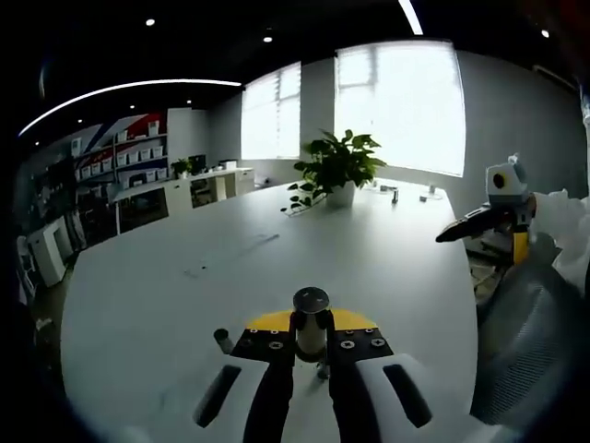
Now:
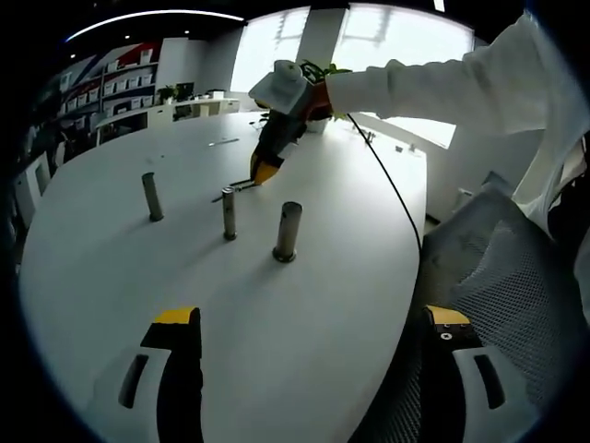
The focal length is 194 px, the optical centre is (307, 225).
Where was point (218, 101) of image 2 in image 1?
[233, 171]
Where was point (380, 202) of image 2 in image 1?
[434, 287]
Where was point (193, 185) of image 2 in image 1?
[255, 314]
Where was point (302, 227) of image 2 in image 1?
hidden
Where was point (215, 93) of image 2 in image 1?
[228, 164]
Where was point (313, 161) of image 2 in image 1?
[361, 252]
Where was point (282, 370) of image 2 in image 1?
out of view
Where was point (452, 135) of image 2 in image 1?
[462, 161]
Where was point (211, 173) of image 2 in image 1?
[269, 294]
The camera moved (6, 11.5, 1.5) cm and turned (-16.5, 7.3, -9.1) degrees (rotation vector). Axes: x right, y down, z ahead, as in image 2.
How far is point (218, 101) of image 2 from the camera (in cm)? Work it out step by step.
Match in image 1: (233, 171)
Lens distortion: too large to triangulate
Depth by eye ≈ 252.0 cm
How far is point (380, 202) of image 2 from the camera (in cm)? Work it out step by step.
Match in image 1: (434, 287)
Lens distortion: too large to triangulate
Depth by eye ≈ 38.6 cm
